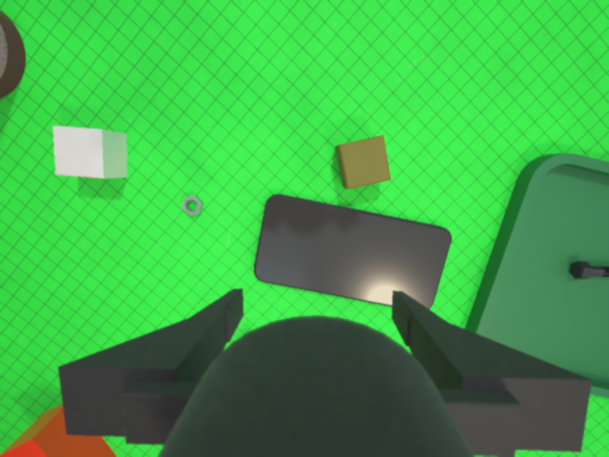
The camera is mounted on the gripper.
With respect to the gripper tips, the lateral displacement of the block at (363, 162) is 3 cm to the right.
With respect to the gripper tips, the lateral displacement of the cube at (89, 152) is 15 cm to the left.
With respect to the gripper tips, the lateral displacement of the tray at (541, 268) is 17 cm to the right.
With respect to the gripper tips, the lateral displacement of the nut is 10 cm to the left.
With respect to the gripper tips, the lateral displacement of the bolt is 20 cm to the right.
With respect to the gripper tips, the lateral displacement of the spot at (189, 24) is 9 cm to the left.
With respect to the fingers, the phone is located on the right.
